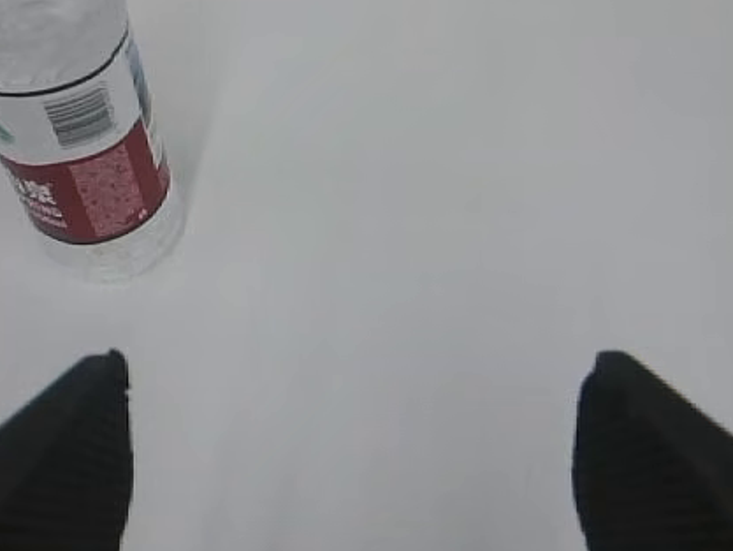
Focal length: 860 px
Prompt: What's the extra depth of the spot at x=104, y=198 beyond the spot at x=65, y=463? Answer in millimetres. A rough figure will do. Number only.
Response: 245

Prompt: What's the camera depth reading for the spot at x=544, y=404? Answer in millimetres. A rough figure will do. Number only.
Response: 358

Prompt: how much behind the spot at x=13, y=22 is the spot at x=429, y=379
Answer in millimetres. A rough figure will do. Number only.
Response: 97

